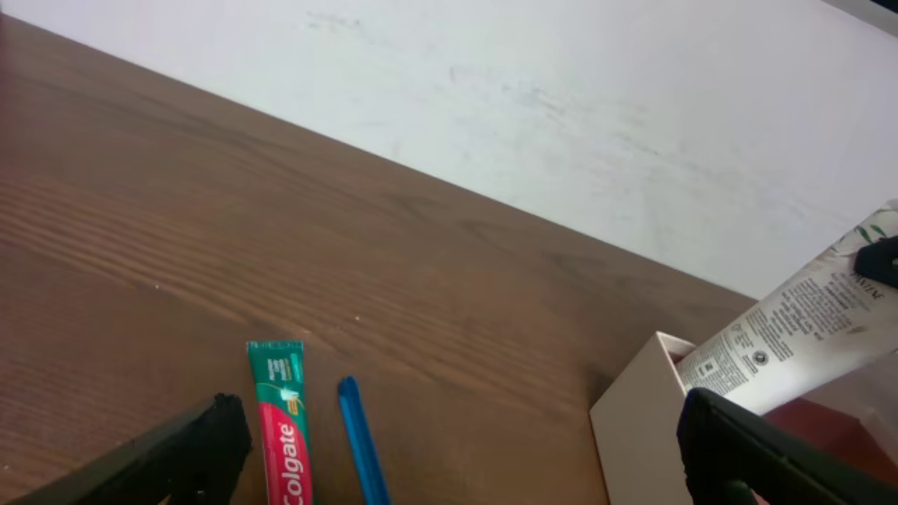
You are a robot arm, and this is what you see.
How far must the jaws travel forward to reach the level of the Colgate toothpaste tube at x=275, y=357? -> Around 15.5 cm to go.
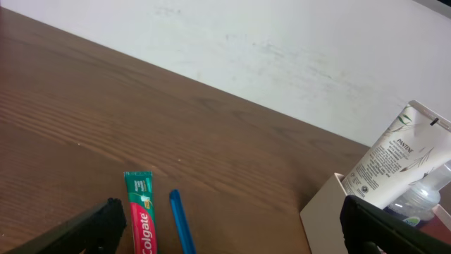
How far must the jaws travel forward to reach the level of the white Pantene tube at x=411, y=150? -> Around 13.6 cm to go.
